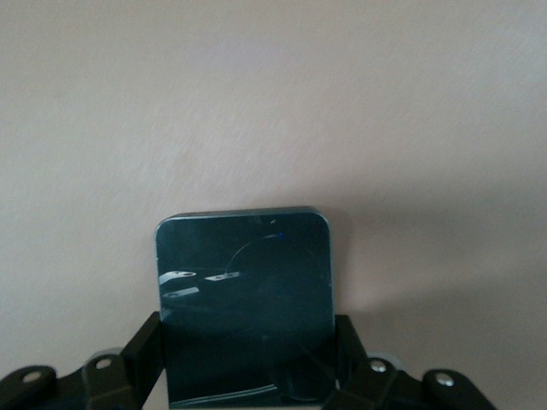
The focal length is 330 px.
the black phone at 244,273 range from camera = 5.3 inches
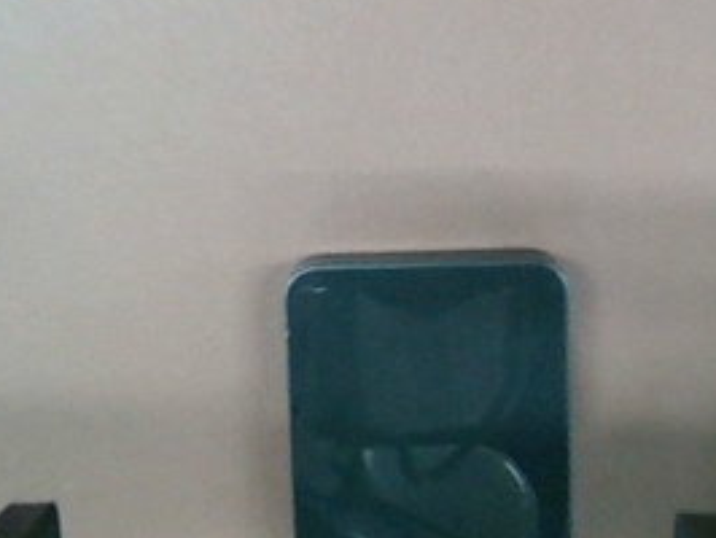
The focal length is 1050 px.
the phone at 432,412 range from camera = 11.1 inches
